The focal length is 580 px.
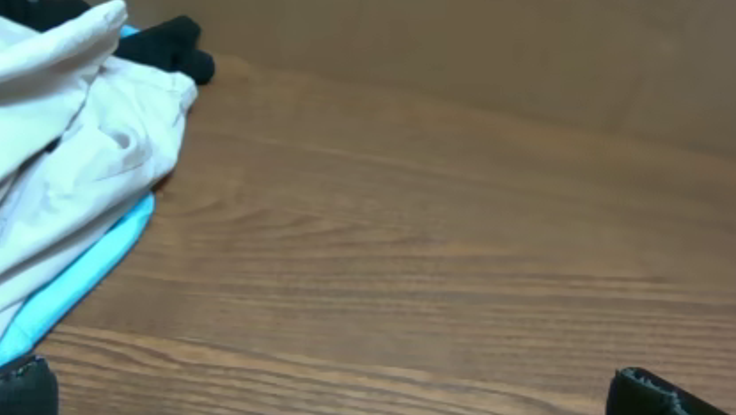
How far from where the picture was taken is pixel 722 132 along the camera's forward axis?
65.9 cm

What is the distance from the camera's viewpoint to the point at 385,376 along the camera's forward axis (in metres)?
0.299

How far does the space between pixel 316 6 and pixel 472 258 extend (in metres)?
0.297

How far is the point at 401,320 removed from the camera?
0.334 m

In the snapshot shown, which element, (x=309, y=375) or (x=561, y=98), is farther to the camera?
(x=561, y=98)

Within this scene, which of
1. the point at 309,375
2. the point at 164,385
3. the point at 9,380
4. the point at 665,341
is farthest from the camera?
the point at 665,341

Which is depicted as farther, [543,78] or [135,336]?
[543,78]

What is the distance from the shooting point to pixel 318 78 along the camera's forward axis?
0.583 m

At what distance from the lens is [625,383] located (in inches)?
3.73

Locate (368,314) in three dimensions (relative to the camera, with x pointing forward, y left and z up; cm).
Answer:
(33.1, 0.1, -6.1)

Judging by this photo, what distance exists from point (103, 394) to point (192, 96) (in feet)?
0.873

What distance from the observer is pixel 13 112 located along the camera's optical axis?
1.051 ft

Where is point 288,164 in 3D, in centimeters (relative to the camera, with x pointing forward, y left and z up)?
(43.9, 6.2, 3.4)

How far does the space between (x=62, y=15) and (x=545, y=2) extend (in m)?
0.442

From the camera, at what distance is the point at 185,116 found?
46.1cm

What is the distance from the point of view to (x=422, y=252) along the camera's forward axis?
0.390 m

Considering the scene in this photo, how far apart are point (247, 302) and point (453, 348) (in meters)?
0.117

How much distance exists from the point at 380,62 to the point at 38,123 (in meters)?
0.348

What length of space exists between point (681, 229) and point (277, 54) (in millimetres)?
405

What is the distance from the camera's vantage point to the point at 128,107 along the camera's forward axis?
39.6cm

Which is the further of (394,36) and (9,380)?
(394,36)

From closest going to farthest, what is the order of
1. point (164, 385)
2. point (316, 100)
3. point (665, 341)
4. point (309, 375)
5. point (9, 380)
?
point (9, 380)
point (164, 385)
point (309, 375)
point (665, 341)
point (316, 100)

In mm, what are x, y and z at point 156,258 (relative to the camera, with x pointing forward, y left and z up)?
(325, 121, -29)
